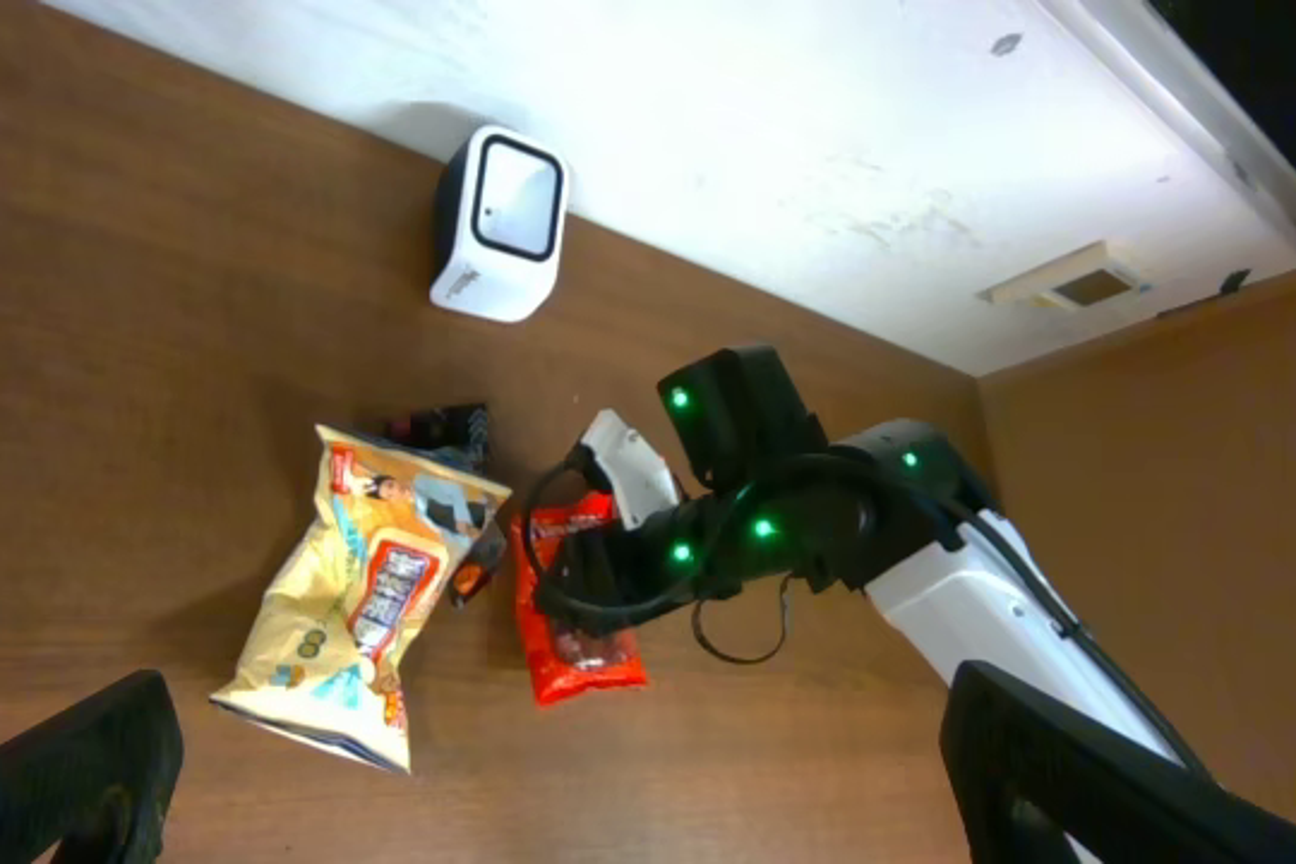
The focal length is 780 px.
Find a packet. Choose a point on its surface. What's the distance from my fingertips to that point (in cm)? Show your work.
Where the fingertips would meet: at (560, 709), depth ~ 9.5 cm
Packet: at (406, 507), depth ~ 47.2 cm
Forward = object depth - fingertip depth = 47.2 - 9.5 = 37.7 cm
Right of the fingertips ~ -9.6 cm
Down from the fingertips ~ 1.1 cm
Total distance = sqrt(forward**2 + right**2 + down**2) = sqrt(37.7**2 + (-9.6)**2 + 1.1**2) = 38.9 cm
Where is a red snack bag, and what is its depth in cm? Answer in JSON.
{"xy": [577, 661], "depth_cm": 52.8}
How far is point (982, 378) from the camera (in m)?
1.11
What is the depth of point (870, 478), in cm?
36.6
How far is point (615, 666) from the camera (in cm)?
54.0
